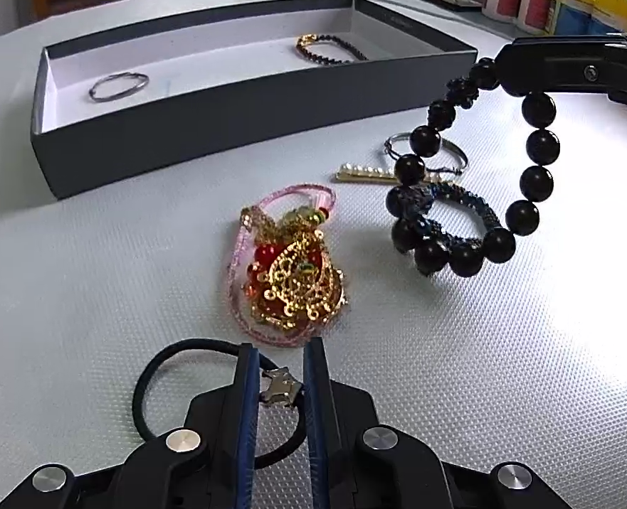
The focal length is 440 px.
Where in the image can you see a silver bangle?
(117, 85)

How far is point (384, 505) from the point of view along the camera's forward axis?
64 millimetres

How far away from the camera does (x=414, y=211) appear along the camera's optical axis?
0.176 metres

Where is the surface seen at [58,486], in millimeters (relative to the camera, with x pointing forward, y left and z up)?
(57, 42, -39)

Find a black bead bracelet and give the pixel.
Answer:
(539, 163)

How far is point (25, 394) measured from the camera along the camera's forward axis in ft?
0.422

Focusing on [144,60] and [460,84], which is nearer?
[460,84]

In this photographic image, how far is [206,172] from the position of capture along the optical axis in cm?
22.4

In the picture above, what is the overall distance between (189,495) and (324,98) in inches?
8.91

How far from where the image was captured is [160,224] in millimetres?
195

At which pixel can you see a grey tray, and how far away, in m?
[227, 120], 0.224 m

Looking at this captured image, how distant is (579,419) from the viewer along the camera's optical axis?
0.134 m

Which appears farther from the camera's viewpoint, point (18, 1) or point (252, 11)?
point (18, 1)

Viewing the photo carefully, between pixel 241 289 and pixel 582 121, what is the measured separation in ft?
1.056

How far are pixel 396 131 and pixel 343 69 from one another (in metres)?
0.053

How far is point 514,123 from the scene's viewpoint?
29.0 centimetres

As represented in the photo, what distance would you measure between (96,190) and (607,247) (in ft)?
0.913

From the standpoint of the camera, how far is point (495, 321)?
165 mm

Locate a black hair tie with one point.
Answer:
(169, 384)

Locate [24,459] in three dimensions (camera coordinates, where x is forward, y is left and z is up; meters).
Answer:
(0.112, 0.096, -0.070)

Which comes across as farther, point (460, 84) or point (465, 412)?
point (460, 84)

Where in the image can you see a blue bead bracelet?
(462, 212)

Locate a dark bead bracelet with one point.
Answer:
(329,47)
